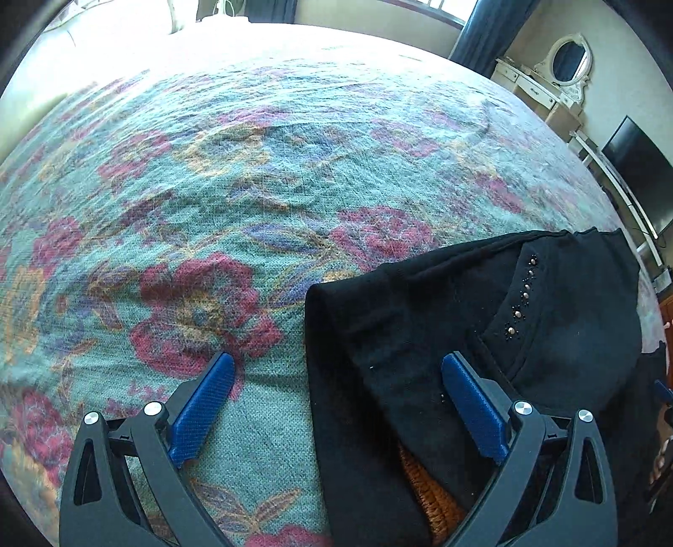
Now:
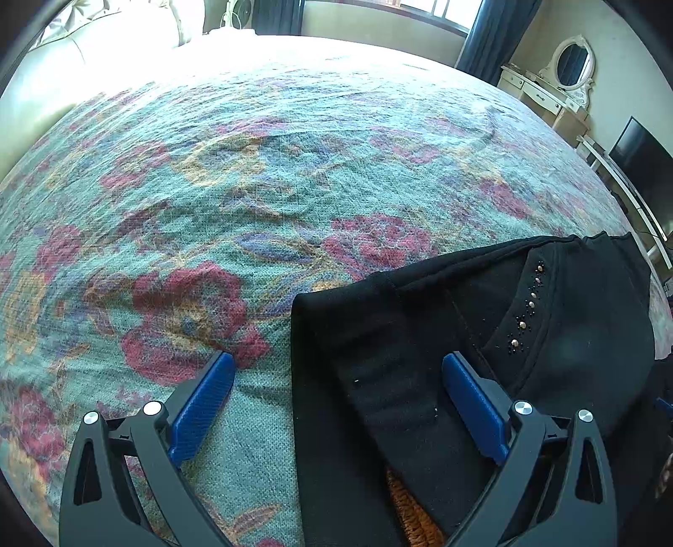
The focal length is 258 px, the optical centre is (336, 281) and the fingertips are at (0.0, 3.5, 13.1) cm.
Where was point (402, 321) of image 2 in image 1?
[410, 310]
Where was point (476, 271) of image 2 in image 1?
[474, 262]
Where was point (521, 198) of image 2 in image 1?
[515, 193]
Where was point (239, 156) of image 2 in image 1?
[242, 146]
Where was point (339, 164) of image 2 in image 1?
[342, 156]
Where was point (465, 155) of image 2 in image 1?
[461, 149]
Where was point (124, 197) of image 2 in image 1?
[125, 187]
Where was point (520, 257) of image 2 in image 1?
[515, 250]
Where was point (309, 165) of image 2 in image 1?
[313, 157]
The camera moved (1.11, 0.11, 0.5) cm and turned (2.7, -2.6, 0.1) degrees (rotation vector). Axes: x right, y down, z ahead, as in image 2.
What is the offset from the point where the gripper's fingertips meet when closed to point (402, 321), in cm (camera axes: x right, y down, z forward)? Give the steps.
Same point in image 1: (410, 310)
Lens distortion: small
Without the rotation = (410, 310) rotated by (-2.7, 2.6, -0.1) degrees = (423, 323)
Parallax in x = 423 − 402 = 21 px
Pixels from centre = 423 − 336 = 87 px
Depth = (focal length × move right − pixels from centre × move ahead) ÷ parallax = (258 × 1.11 − 87 × 0.5) ÷ 21 = (286.38 − 43.5) ÷ 21 = 242.88 ÷ 21 = 11.6 cm
Right of the camera ≈ 3.1 cm
Down from the camera ≈ 1.8 cm
Offset = (right, down, depth) − fingertips = (3.1, 1.8, 11.6) − (0.0, 3.5, 13.1) = (3.1, -1.7, -1.5) cm
Between the fingers? no
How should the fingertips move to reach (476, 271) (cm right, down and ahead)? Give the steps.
Same point in image 1: (474, 262)
Lens distortion: too large to triangulate
Estimated depth ≈ 13.6 cm
Right of the camera ≈ 8.3 cm
Down from the camera ≈ -0.6 cm
Offset = (right, down, depth) − fingertips = (8.3, -0.6, 13.6) − (0.0, 3.5, 13.1) = (8.3, -4.1, 0.5) cm
Between the fingers? no
